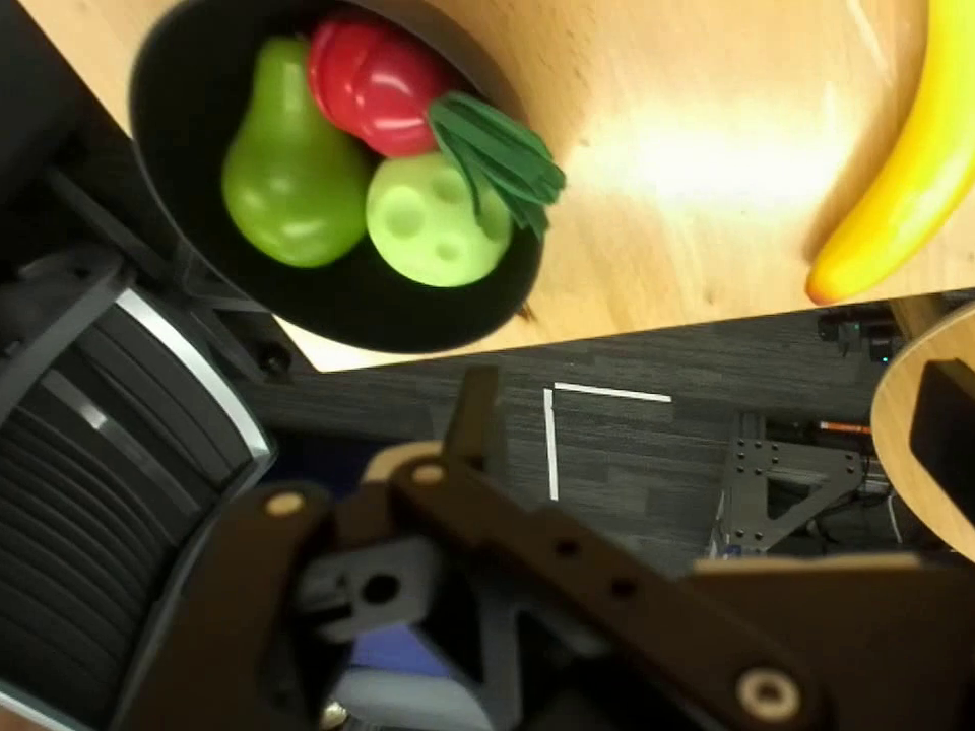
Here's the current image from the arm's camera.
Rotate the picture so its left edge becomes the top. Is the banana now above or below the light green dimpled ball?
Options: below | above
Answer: below
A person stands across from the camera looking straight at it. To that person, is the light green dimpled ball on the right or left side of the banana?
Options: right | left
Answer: right
